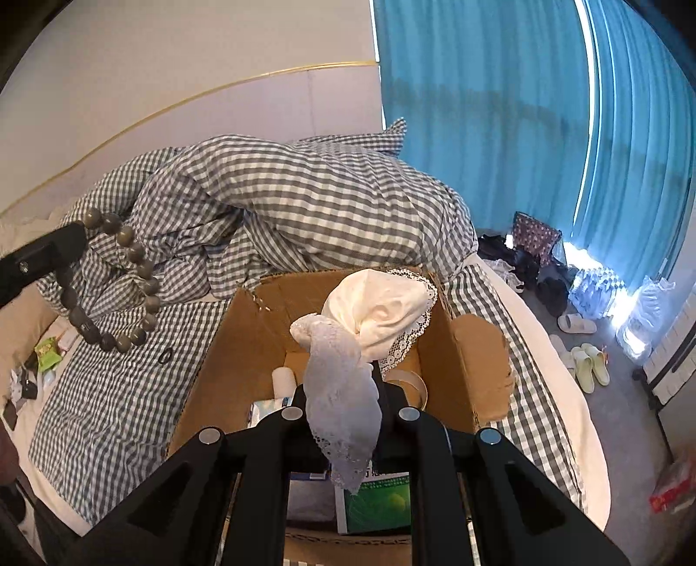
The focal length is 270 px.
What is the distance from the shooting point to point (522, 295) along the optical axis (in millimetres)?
1305

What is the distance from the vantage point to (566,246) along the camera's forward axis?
1587mm

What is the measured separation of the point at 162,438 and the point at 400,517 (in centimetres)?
37.1

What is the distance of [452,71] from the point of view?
3.186 ft

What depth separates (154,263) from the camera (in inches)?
21.53

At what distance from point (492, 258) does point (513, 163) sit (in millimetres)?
646

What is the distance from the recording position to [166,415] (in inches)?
13.37

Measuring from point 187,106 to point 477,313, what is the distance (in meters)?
1.539

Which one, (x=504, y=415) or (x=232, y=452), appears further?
(x=504, y=415)

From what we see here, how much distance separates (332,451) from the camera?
0.070 meters

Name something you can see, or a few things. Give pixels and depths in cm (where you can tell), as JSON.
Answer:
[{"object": "cardboard box", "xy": [242, 331], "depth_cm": 32.0}, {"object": "lace cloth", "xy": [374, 312]}]

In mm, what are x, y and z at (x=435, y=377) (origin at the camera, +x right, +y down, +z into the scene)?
(100, 98, 287)

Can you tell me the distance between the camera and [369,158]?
43.4 cm

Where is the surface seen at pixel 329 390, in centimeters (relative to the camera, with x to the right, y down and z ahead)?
(-0.6, 2.9, 7.6)

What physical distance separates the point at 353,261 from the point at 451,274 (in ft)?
0.678

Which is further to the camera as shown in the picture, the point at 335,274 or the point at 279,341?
the point at 279,341

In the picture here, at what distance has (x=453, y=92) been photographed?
1.055m

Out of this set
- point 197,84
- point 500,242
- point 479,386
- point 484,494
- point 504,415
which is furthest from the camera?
point 500,242
